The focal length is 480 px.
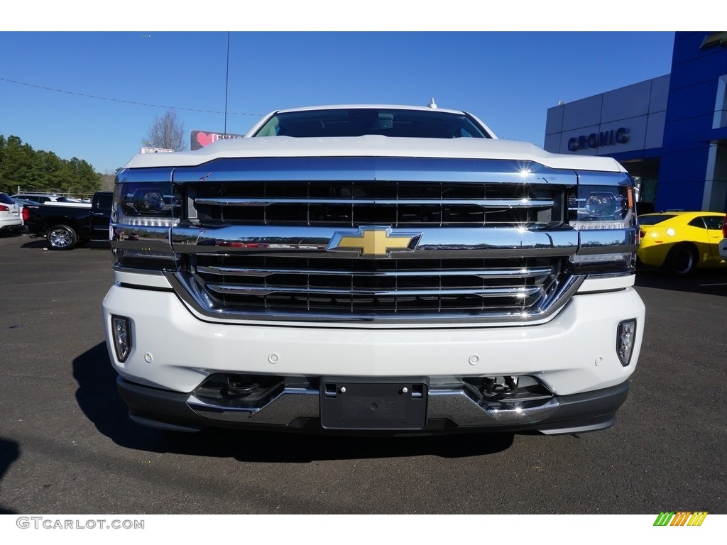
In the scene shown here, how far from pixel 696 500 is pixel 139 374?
2.53m

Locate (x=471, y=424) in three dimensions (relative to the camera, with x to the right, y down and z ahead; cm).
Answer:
(43, 61, 190)

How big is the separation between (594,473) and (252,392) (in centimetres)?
174

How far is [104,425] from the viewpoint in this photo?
2844 millimetres

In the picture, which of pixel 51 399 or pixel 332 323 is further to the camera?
pixel 51 399

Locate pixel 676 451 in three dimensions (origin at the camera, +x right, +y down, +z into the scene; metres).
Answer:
(1.71, 0.98, 2.60)

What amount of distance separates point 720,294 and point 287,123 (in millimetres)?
7974

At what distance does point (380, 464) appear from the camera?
7.97ft

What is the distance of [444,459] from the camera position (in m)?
2.48

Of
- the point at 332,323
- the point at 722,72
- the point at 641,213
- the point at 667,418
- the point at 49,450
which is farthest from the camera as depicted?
the point at 722,72

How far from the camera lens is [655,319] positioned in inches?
234

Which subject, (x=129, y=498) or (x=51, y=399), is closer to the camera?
(x=129, y=498)

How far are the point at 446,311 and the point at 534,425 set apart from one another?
1.95ft

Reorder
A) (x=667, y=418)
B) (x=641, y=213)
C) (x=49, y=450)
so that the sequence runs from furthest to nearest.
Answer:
(x=641, y=213)
(x=667, y=418)
(x=49, y=450)

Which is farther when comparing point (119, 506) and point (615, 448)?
point (615, 448)

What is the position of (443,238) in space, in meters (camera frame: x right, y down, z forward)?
(0.32, -0.14, 1.92)

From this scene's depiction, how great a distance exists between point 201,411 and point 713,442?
9.14 feet

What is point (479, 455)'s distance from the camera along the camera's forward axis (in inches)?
99.7

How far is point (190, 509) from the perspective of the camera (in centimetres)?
206

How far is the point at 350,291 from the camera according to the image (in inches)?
77.5

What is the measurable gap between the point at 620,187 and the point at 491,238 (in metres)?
0.65

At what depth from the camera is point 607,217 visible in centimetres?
206

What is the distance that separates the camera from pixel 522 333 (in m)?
1.91
